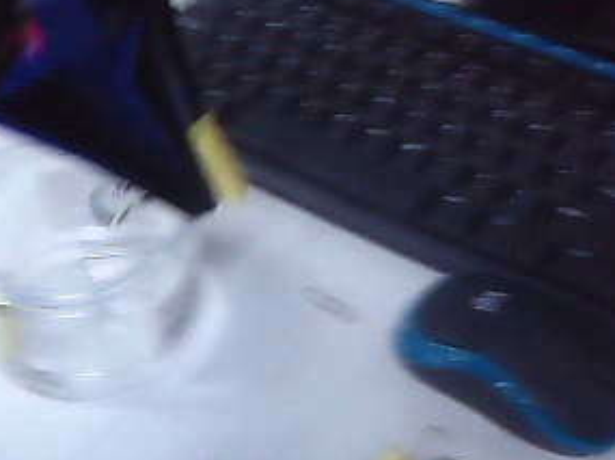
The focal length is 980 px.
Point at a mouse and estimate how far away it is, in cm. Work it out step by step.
Position in the image: (503, 346)
Endpoints: (490, 420), (558, 298)
Span in pixels = sqrt((558 - 490)**2 + (420 - 298)**2) = 140 px
Physical span ~ 5.4 cm
Depth = focal length * physical span / span in pixels = 980 * 5.4 / 140 = 37.8 cm
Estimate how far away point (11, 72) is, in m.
0.23
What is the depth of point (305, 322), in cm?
43.0
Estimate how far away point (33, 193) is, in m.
0.50
